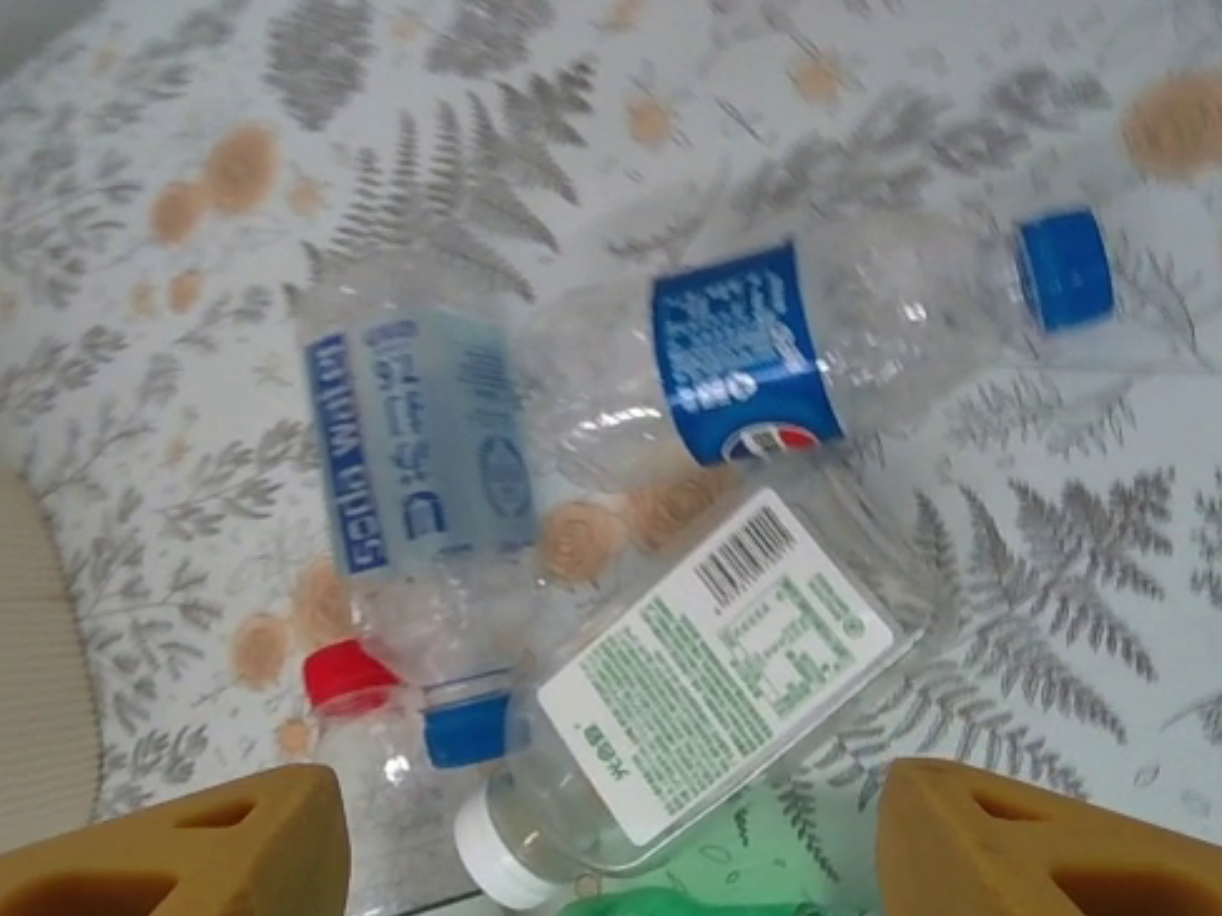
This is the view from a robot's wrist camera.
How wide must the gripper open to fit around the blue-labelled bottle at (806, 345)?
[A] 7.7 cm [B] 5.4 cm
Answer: B
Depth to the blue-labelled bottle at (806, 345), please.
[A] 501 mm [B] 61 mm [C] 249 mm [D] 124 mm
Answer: C
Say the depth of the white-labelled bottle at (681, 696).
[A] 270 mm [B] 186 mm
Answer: A
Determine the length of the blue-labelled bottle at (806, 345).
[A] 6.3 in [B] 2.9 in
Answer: A
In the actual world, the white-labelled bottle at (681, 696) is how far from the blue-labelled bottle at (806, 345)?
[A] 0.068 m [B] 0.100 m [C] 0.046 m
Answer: B
